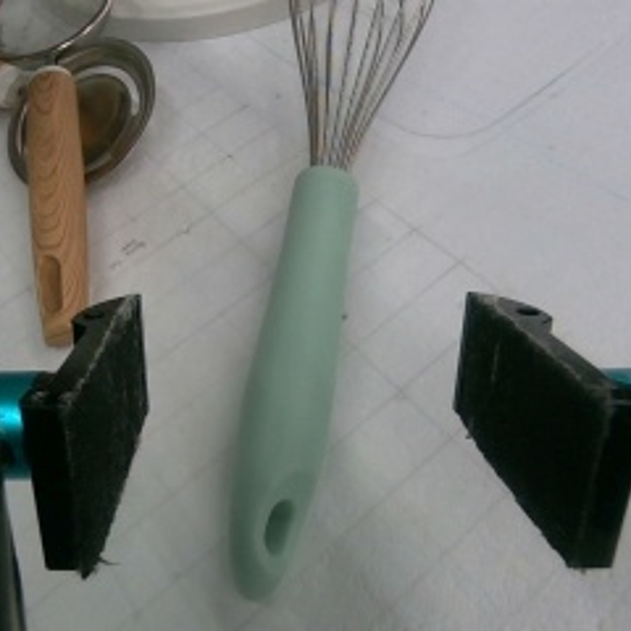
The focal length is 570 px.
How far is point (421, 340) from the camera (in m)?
0.174
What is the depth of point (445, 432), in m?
0.159
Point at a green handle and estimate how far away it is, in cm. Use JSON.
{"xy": [293, 374], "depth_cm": 15.3}
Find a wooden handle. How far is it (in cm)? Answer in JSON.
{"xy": [56, 172], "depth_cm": 20.7}
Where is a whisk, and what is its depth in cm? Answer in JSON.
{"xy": [353, 32], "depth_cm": 26.0}
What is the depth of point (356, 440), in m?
0.161
